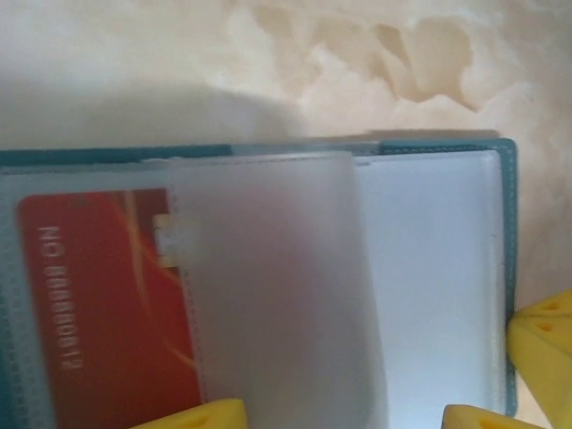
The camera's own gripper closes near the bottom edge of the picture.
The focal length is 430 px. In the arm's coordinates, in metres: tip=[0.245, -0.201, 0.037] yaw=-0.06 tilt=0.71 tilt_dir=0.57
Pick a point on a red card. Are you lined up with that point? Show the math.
Red card: pixel (103, 317)
Where the gripper would land if it went straight down: (309, 401)
Error right in the image: about -0.045 m
Error up in the image: about 0.024 m
Image right, in the arm's axes = (cos(yaw), sin(yaw)) = (cos(-0.06), sin(-0.06)) = (0.998, -0.060)
Image up, in the arm's axes = (-sin(yaw), cos(yaw)) = (0.060, 0.998)
Move = error right * image right + error up * image up = -0.045 * (0.998, -0.060) + 0.024 * (0.060, 0.998) = (-0.043, 0.027) m
New position = tip + move = (0.245, -0.201) + (-0.043, 0.027) = (0.202, -0.174) m
Length of the move = sqrt((-0.043)^2 + 0.027^2) = 0.051 m
Lined up (within 0.02 m)? 0.051 >= 0.02, so no
